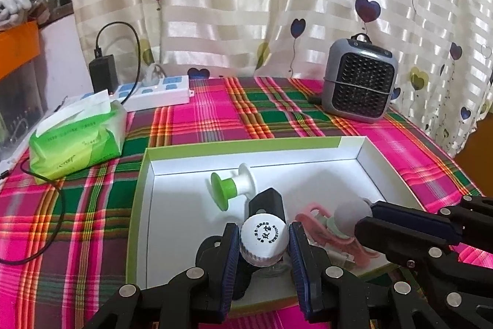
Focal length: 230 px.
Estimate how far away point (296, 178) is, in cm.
23.2
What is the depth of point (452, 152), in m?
0.694
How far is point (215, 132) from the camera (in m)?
0.286
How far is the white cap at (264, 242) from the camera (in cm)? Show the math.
True size ≈ 3.0 cm
Edge pixels: (264, 212), (264, 267)
Size in the image = 267 - 212 = 55 px
Distance = focal length × true size / size in the image = 230 × 3.0 / 55 = 12.5 cm
